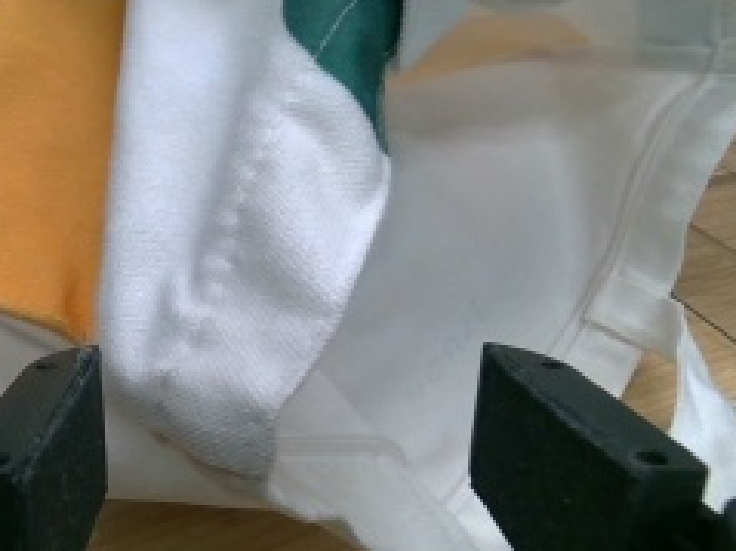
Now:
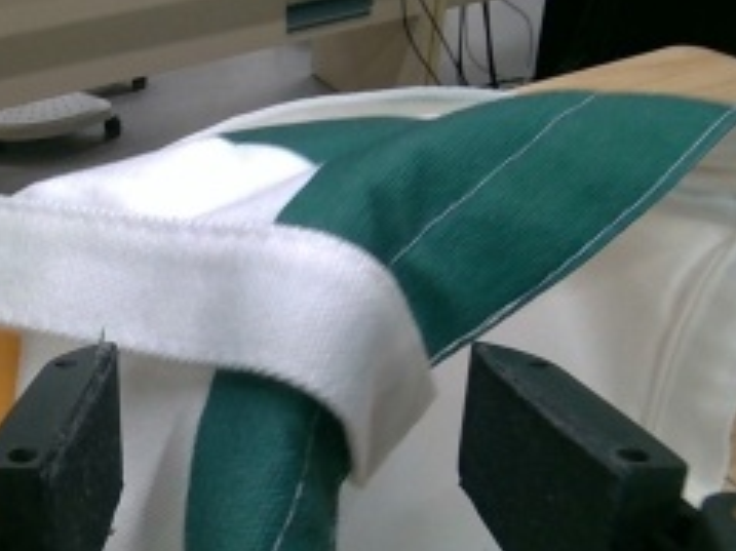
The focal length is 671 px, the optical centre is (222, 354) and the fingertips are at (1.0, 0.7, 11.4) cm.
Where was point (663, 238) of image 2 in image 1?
[639, 84]
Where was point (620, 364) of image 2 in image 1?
[598, 188]
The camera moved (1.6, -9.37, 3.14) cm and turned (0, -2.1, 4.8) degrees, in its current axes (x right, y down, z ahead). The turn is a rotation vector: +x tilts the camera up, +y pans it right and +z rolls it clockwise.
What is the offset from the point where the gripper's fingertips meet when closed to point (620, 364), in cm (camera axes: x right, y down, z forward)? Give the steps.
Same point in image 1: (598, 188)
Lens distortion: small
With the camera's turn undone = (598, 188) rotated by (0, 2.1, -4.8) degrees = (615, 152)
Disparity in y = 152 - 364 = -212 px
Pixels from centre = 152 - 354 = -202 px
Depth = (focal length * move down - pixels from centre * move ahead) / disparity = (671 * (-9.37) - (-202) * 3.14) / (-212) = (-6287.27 - (-634.28)) / (-212) = -5652.99 / (-212) = 26.7 cm
Right of the camera: about 16.0 cm
Down from the camera: about 0.4 cm
From the fingertips = (right, down, depth) - fingertips = (16.0, 0.4, 26.7) - (1.0, 0.7, 11.4) = (15.0, -0.3, 15.3) cm
Between the fingers? no
